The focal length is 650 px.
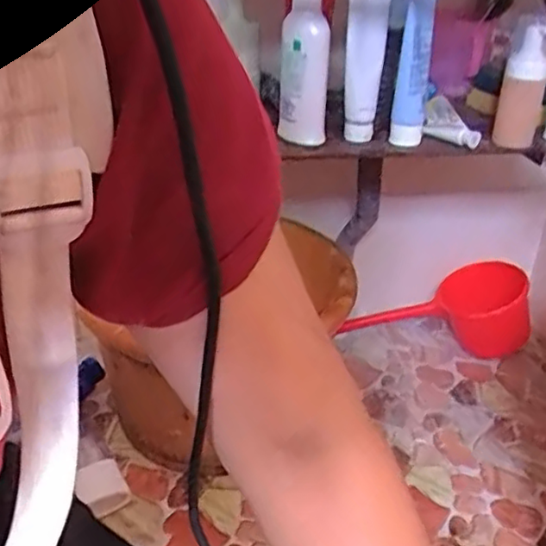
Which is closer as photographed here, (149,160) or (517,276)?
(149,160)

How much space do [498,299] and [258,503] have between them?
0.843 m

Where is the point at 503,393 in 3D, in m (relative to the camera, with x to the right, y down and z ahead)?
(0.376, 0.197, 1.056)

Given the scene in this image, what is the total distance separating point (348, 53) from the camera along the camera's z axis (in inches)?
29.25

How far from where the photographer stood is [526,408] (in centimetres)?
101.9

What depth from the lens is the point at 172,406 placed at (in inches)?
32.86

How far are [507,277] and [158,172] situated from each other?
962 millimetres

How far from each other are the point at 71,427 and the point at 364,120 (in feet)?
1.847

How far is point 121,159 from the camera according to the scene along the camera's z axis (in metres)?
0.210

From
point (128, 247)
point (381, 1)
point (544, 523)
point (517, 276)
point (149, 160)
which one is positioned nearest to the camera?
point (149, 160)

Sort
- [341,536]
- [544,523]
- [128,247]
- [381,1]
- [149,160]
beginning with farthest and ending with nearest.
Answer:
[544,523], [381,1], [341,536], [128,247], [149,160]

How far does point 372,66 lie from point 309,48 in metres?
0.076

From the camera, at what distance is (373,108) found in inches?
29.55

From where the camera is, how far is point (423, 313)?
3.729ft

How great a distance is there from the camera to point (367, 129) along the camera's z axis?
764 millimetres

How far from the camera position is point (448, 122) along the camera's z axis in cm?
80.2

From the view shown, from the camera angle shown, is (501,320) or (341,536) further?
(501,320)

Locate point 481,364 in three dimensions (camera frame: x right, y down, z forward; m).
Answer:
(0.360, 0.158, 1.118)

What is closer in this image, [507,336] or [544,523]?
[544,523]

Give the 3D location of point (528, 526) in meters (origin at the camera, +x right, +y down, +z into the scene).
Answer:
(0.331, 0.328, 0.835)

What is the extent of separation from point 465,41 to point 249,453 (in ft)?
2.586

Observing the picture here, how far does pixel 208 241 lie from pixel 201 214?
0.47 inches

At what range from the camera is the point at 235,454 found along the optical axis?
32.6 cm
